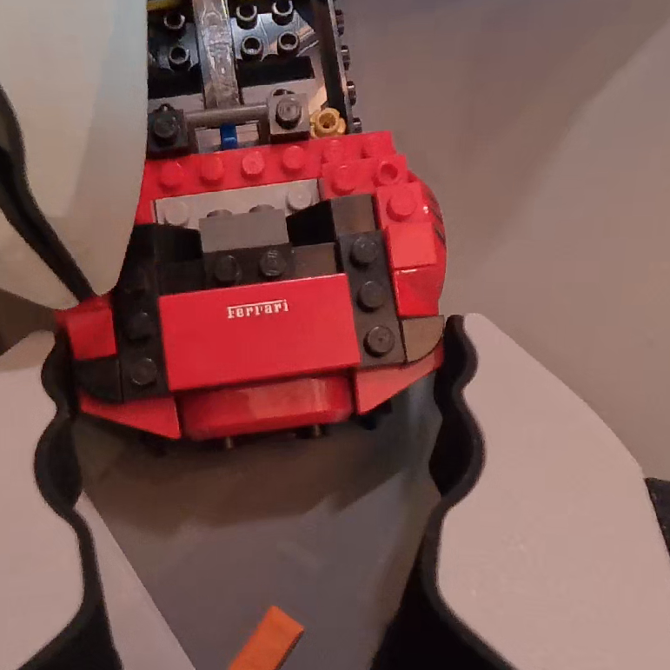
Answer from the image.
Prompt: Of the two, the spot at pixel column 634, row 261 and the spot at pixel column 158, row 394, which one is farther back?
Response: the spot at pixel column 634, row 261

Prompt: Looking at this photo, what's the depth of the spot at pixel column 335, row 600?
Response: 5.4 inches

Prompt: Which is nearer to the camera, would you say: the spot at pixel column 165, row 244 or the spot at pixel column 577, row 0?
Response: the spot at pixel column 165, row 244

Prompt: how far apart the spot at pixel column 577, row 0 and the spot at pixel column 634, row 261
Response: 2.4 inches

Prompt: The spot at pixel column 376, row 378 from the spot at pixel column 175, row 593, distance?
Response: 2.3 inches

